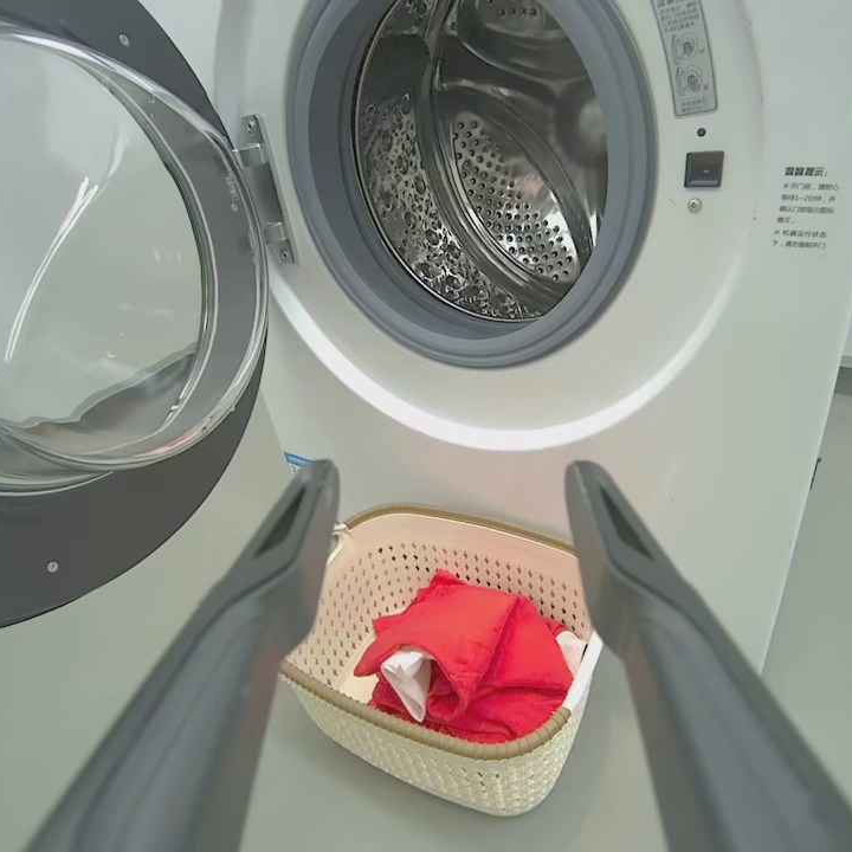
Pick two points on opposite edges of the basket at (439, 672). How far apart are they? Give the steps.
Physical size ≈ 23.7 cm
Edge pixels: (398, 776), (499, 526)
Size in pixels = sqrt((499 - 398)^2 + (776 - 526)^2) = 270 px
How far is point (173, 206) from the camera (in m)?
0.432
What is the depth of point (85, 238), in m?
0.401
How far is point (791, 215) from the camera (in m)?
0.324
